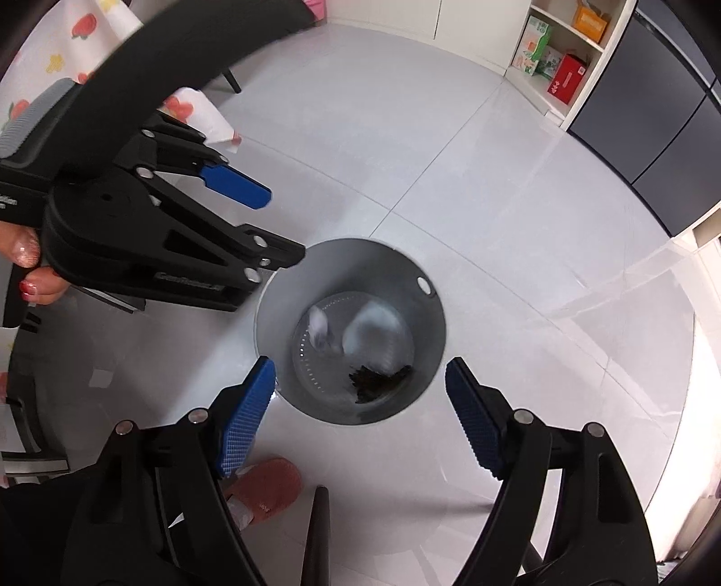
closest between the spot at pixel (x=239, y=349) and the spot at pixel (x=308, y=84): the spot at pixel (x=239, y=349)
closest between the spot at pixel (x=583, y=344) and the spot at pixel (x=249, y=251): the spot at pixel (x=249, y=251)
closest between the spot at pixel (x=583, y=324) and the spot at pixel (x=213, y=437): the spot at pixel (x=213, y=437)
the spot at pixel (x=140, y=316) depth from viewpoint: 22.5 inches
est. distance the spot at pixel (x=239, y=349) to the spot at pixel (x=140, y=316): 13.1 inches
